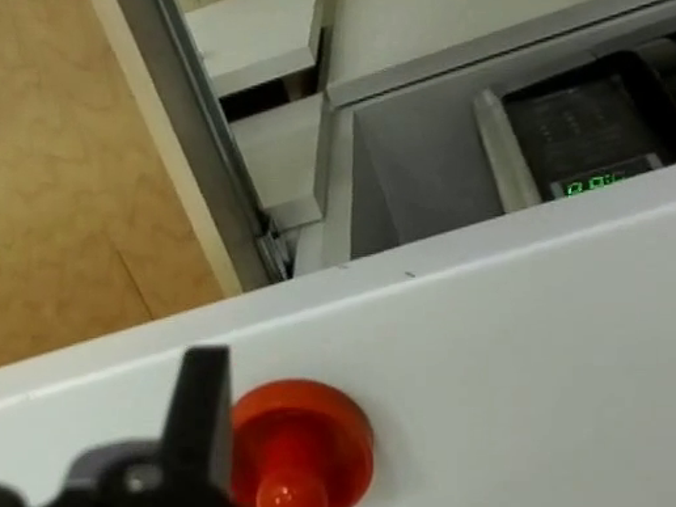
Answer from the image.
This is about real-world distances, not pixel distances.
The Euclidean distance from pixel <473, 106> to pixel <249, 406> measures 466 mm.
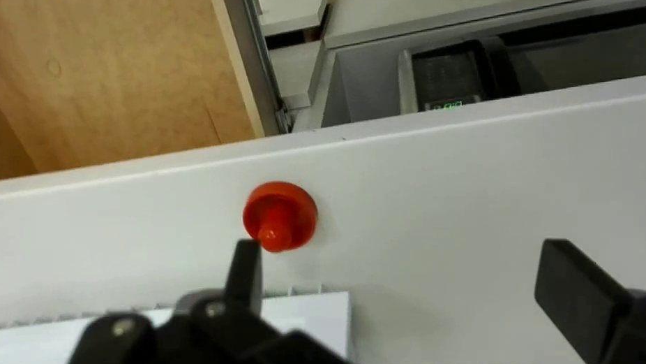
The Euclidean distance from pixel <520, 277> to pixel <535, 171> measures 136 mm.
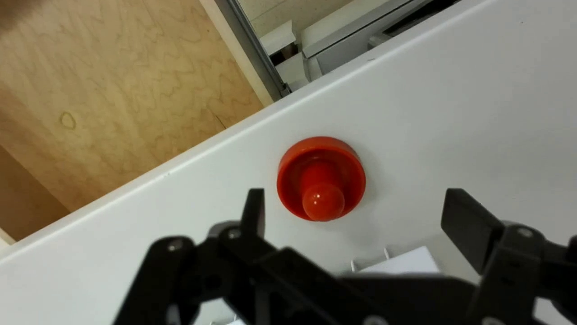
The Euclidean distance from pixel <487, 140> to pixel <79, 82> measures 465 mm.
